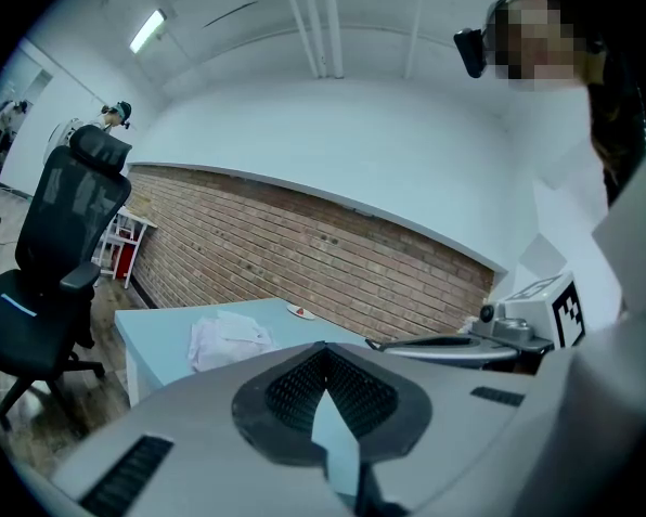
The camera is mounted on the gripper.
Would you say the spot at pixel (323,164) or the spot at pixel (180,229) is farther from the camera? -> The spot at pixel (180,229).
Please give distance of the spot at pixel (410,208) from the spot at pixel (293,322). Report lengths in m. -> 0.823 metres.
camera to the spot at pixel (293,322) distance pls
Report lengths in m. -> 0.649 metres.
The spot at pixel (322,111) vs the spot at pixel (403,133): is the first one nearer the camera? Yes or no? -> No.
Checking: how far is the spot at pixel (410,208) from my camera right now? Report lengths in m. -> 0.811 metres.
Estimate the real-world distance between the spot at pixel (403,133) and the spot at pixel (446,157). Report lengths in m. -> 0.327 metres.
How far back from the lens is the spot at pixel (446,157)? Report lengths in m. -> 0.827 metres.
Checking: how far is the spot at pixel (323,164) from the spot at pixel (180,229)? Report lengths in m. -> 1.373 metres.
